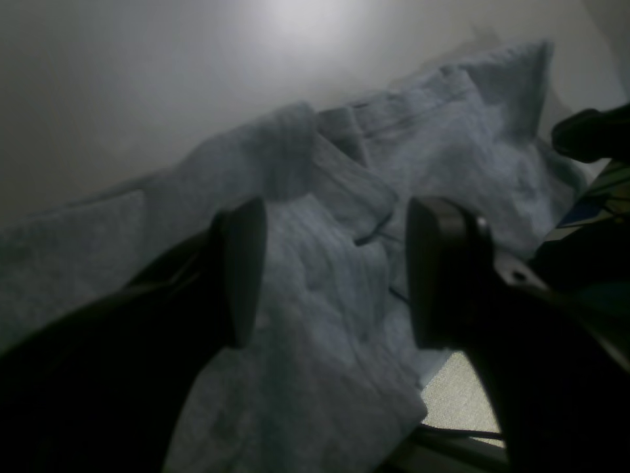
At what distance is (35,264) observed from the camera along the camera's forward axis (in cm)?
17.0

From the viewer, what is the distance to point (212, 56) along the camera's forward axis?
22.6 cm

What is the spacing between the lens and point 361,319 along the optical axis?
215mm

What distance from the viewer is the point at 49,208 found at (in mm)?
178

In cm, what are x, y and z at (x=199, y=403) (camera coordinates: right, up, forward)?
(-5.5, -8.1, 17.7)

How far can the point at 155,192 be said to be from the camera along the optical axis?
0.630ft

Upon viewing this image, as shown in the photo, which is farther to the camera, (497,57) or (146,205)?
(497,57)

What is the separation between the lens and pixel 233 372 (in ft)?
0.60

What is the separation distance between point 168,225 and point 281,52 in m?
0.14

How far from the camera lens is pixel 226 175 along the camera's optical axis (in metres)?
0.20

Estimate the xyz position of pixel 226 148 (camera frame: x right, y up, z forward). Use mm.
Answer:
(-46, 47, 195)

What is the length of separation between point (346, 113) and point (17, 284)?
0.20 metres

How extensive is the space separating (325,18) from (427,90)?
94 millimetres

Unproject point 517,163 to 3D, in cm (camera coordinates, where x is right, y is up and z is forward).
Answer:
(17.7, 6.4, 29.7)

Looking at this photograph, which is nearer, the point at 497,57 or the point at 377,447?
the point at 377,447

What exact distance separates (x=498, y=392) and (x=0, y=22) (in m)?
0.27

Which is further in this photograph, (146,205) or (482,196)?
(482,196)

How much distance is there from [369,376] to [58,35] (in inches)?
9.83

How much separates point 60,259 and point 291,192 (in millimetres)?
116

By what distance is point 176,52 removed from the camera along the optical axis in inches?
8.55

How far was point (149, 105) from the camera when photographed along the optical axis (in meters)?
0.20
